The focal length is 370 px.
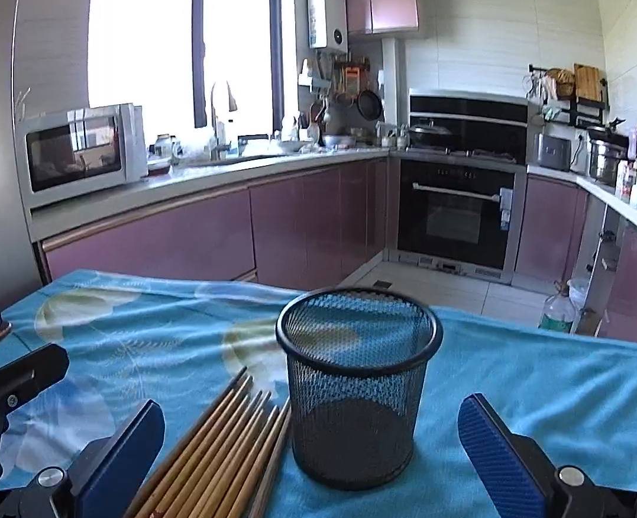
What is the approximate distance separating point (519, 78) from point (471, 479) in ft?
9.362

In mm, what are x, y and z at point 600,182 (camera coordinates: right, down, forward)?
(1465, -448, 1450)

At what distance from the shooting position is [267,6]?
208.3 cm

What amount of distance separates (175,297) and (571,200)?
221.1 centimetres

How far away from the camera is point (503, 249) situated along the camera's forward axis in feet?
6.967

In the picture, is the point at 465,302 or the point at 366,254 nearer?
the point at 465,302

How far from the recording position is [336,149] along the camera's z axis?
2123mm

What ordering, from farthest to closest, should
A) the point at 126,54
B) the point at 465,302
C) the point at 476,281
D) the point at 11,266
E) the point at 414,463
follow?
the point at 476,281
the point at 465,302
the point at 126,54
the point at 11,266
the point at 414,463

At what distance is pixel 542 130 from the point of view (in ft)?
7.060

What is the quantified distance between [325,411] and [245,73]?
2.337 meters

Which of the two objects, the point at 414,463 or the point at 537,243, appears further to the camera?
the point at 537,243

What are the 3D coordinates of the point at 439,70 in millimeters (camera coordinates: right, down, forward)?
(941, -1496, 2457)

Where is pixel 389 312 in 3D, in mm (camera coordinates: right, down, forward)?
(44, 32, 218)

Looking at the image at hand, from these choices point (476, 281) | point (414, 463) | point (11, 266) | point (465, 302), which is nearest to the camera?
point (414, 463)

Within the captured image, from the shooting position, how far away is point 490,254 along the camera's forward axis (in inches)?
86.00

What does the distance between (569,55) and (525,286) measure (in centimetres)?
179.0

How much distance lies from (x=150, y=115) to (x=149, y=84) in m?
0.158

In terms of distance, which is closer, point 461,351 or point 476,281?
point 461,351

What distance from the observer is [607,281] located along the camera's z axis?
3.922ft

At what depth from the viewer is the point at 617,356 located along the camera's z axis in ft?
0.928

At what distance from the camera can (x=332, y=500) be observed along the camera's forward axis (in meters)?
0.179

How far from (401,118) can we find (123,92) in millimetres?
2039

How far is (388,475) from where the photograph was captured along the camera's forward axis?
0.188 m
